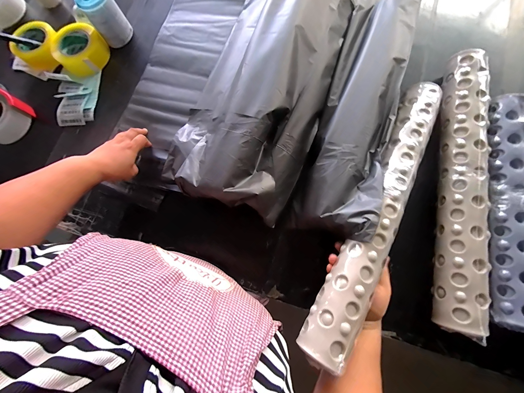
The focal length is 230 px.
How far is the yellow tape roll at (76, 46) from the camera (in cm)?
60.0
